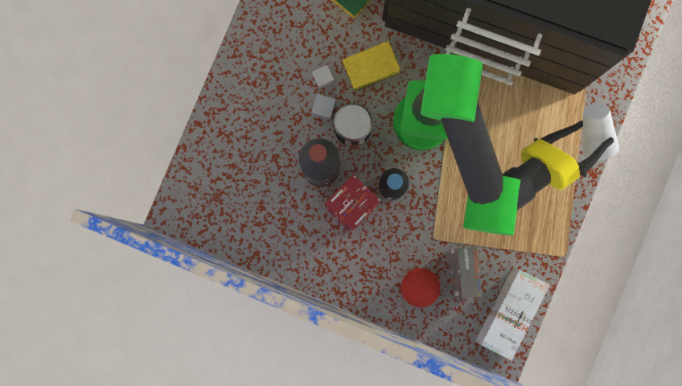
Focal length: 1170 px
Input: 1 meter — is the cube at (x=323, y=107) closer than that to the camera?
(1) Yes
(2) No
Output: 2
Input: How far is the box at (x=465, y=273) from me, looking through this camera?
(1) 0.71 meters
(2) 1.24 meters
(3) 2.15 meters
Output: 3
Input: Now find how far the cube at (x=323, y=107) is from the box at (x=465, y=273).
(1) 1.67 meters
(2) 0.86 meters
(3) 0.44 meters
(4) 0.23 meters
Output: 3
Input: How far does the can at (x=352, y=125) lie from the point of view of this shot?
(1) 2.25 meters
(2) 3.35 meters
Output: 1
